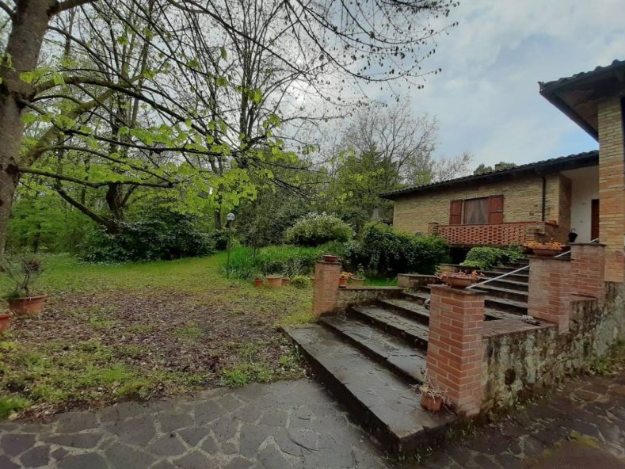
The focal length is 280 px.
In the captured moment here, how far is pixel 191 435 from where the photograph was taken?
2.51 m

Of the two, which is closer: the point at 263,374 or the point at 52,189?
the point at 263,374

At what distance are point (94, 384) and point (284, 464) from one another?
2.34 meters

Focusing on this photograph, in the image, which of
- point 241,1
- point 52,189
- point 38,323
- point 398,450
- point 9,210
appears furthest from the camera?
point 52,189

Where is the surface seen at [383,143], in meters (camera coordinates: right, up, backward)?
(4.98, 6.37, -19.93)

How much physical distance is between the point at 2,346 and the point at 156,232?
1003cm

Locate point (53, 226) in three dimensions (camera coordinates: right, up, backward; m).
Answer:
(-11.74, 0.38, -12.80)

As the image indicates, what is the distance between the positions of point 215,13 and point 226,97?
0.91m

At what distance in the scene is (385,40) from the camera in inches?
121

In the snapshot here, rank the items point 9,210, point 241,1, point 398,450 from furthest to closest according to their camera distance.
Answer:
point 241,1 → point 9,210 → point 398,450

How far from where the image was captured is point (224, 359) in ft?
12.9

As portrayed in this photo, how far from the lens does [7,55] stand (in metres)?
2.03

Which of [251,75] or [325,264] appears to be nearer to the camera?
[325,264]

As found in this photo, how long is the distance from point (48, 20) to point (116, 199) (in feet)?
38.7

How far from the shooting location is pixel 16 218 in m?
12.7

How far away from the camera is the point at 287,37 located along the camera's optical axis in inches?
148

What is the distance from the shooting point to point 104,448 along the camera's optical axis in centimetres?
229

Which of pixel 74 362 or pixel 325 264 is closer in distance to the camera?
pixel 74 362

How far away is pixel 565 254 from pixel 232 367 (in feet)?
23.2

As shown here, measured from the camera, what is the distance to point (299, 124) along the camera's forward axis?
1034cm

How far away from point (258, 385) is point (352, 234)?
1007cm

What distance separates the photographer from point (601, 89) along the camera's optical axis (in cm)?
575

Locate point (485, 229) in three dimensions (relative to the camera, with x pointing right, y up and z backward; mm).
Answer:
(6427, 196, -10563)
